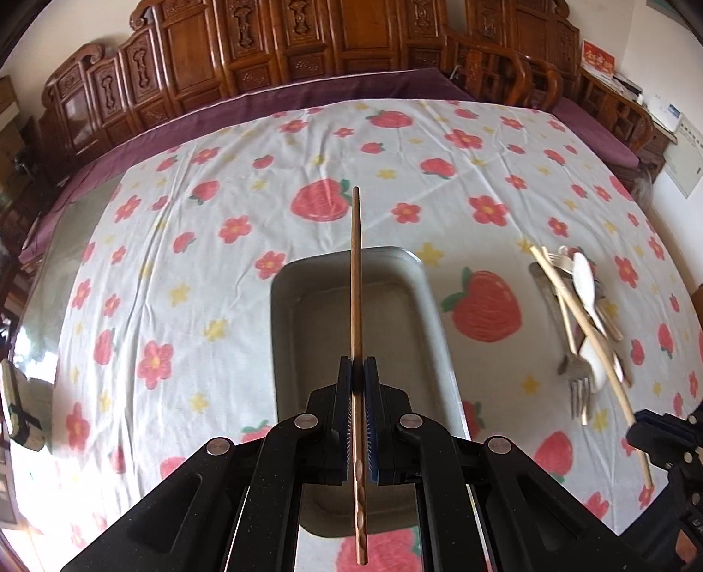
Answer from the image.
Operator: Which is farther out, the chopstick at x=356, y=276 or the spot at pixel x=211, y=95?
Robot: The spot at pixel x=211, y=95
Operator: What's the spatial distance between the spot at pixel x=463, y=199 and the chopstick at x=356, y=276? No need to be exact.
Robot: 26 cm
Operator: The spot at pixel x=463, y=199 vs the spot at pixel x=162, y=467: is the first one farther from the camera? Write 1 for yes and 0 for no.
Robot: 1
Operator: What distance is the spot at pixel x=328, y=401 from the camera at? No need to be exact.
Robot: 9 cm
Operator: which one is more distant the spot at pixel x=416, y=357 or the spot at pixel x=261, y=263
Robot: The spot at pixel x=261, y=263
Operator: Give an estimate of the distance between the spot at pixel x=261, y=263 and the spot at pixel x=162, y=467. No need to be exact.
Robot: 24 cm
